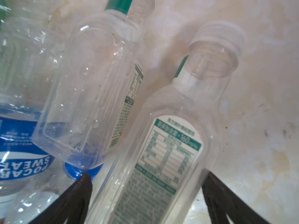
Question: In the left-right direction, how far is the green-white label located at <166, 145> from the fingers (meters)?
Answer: 0.013 m to the right.

